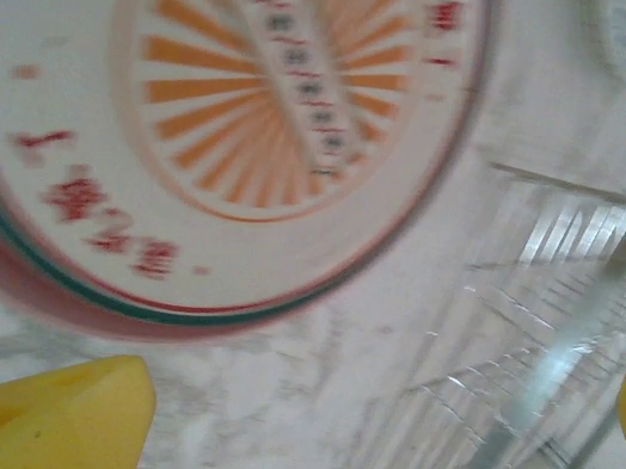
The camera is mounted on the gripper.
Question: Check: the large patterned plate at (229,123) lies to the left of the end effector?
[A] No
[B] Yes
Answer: B

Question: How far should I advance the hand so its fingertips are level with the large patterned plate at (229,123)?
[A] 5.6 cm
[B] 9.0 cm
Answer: B

